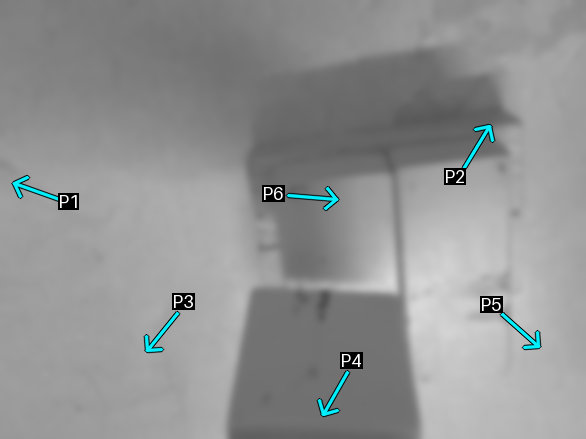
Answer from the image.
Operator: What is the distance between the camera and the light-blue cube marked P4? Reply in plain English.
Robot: About 8.1 cm.
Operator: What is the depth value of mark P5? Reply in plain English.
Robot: 17.1 cm.
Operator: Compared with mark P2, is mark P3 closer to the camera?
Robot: No
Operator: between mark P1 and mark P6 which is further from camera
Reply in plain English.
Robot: mark P1
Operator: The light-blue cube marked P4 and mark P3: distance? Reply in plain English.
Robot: approx 11.4 cm
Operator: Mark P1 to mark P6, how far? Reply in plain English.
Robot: That's roughly 10.2 cm.
